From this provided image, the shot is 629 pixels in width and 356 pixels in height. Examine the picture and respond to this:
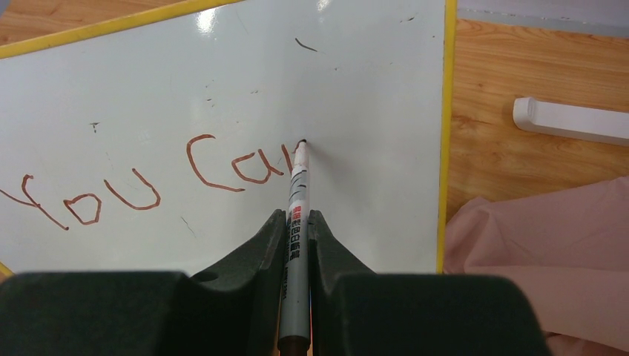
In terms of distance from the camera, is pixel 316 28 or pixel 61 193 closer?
pixel 316 28

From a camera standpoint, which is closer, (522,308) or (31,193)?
(522,308)

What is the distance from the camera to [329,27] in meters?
0.165

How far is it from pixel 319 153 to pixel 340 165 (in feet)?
0.054

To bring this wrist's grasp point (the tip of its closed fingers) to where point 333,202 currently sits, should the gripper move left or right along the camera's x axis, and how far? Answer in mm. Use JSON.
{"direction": "right", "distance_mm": 21}

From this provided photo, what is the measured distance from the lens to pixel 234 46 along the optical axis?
16.8cm

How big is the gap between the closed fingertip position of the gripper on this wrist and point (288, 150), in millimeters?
66

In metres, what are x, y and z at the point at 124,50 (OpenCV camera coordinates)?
(-0.099, -0.067, 0.167)

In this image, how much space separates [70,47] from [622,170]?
0.492 m

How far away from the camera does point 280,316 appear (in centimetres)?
9.6

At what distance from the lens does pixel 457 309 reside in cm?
3.2

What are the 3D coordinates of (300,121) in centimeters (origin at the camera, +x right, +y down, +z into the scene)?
(-0.7, -3.3, 19.3)

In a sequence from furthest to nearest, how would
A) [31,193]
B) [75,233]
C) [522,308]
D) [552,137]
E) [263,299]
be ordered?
[552,137], [75,233], [31,193], [263,299], [522,308]

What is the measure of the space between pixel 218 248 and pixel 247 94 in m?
0.127

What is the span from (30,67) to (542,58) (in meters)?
0.492

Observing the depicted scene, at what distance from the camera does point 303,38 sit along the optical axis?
167 mm

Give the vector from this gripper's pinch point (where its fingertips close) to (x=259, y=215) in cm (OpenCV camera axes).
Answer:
(-3.2, 0.9, 8.2)

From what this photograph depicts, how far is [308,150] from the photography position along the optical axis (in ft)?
0.638

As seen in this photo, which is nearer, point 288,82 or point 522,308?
point 522,308

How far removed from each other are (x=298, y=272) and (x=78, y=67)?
16.4cm

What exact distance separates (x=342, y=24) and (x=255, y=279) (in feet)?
0.462

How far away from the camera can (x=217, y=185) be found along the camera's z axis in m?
0.215

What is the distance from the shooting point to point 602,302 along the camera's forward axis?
0.157 meters

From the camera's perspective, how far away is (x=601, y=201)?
27.8 centimetres

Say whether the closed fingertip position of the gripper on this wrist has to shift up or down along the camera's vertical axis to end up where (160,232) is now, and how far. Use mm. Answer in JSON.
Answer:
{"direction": "down", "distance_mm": 23}

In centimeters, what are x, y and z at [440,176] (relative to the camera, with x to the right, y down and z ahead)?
(8.8, 0.1, 21.7)

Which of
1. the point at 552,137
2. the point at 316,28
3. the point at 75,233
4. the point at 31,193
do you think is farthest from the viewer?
the point at 552,137
